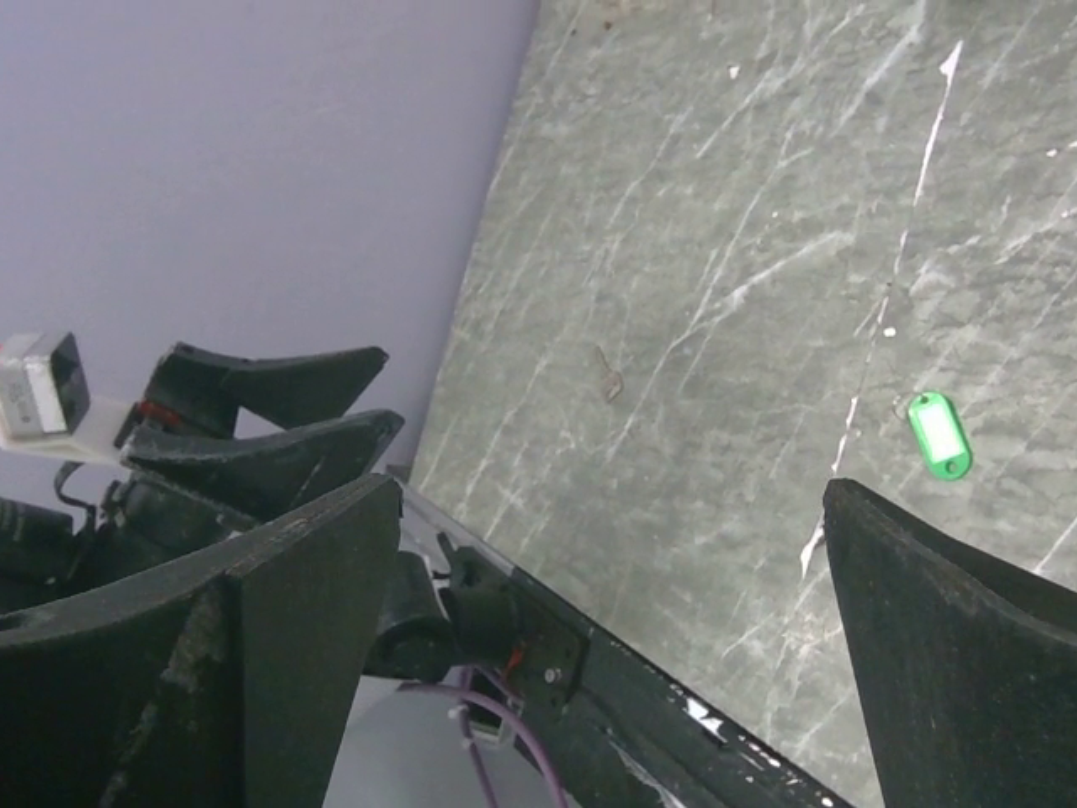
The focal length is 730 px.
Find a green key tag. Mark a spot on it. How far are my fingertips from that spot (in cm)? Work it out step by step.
Where the fingertips would meet: at (607, 492), depth: about 14.9 cm
Green key tag: at (936, 428), depth: about 39.1 cm
Ahead = object depth - fingertip depth = 39.1 - 14.9 = 24.2 cm
Right of the fingertips: about 16.7 cm
Down from the fingertips: about -0.4 cm
Straight-line distance = sqrt(ahead^2 + right^2 + down^2) = sqrt(24.2^2 + 16.7^2 + (-0.4)^2) = 29.4 cm
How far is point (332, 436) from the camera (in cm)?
36.8
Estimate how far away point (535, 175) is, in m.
0.736
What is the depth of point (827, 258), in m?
0.466
